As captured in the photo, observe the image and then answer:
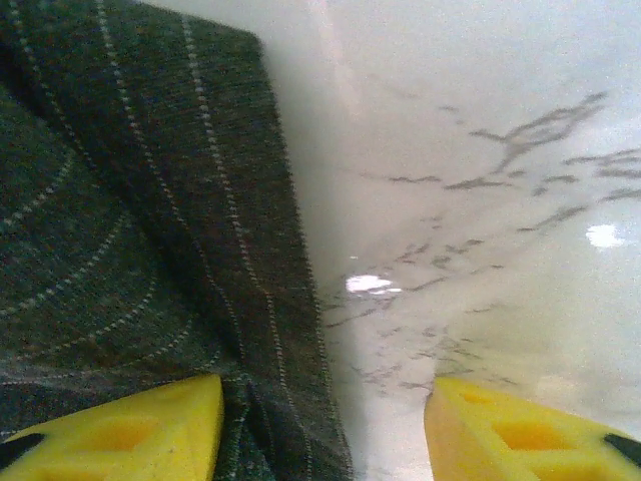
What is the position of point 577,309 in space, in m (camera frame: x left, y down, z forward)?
(-0.048, 0.012, 0.073)

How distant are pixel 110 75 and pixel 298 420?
3.47 inches

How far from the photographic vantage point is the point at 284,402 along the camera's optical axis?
0.330ft

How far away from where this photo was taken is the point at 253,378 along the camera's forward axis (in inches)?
3.88

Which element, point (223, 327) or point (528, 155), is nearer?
point (528, 155)

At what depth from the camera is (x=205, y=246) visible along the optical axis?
0.255 ft

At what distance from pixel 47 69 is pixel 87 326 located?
41 mm

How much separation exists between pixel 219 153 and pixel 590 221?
63 mm

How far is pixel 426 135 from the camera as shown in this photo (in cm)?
6.5

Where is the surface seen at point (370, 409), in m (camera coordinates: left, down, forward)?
(-0.013, 0.042, 0.101)

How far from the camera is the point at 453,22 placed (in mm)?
57

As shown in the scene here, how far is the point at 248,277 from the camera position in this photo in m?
0.081

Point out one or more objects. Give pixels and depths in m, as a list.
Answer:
- cloth (150,220): 0.077 m

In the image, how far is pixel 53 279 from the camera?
6.1 centimetres

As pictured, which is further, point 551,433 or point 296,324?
point 296,324

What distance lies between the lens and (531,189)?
0.065 metres

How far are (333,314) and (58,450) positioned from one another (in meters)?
0.054
